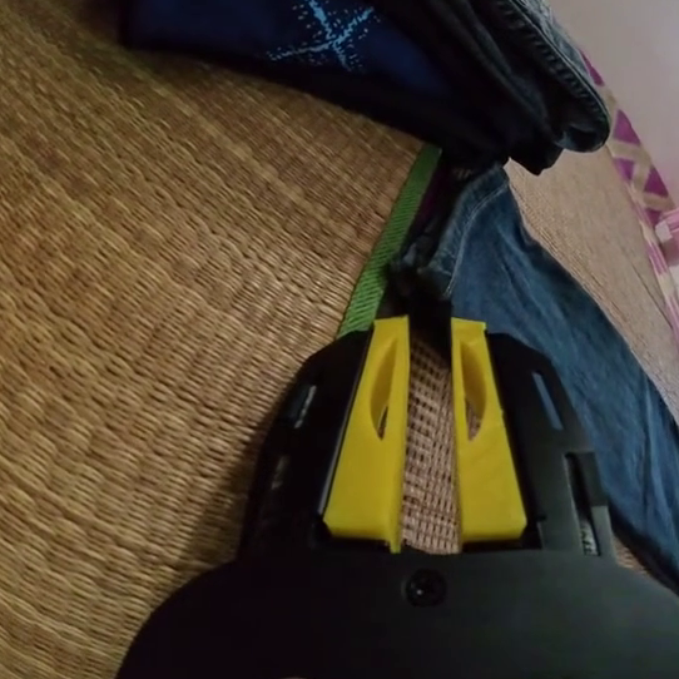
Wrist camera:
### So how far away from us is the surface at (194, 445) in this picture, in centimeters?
11.6

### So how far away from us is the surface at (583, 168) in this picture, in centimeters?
63.2

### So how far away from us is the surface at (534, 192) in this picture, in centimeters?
36.0

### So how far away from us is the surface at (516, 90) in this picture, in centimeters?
18.2

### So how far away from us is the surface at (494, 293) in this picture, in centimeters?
22.7

